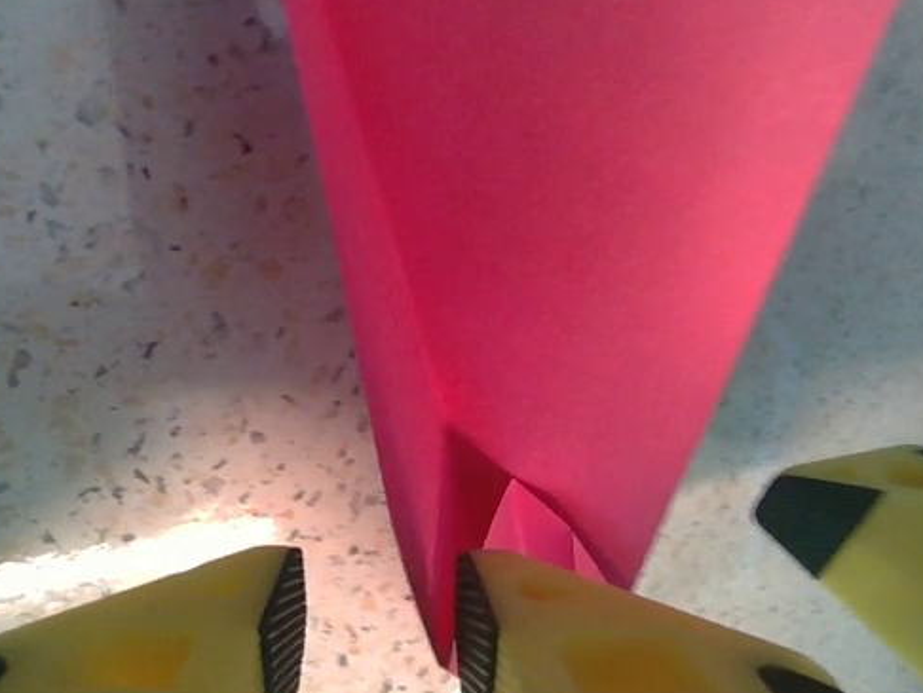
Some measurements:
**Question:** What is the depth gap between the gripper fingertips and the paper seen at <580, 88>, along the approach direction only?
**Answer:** 2.4 cm.

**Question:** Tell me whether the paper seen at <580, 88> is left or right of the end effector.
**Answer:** Right.

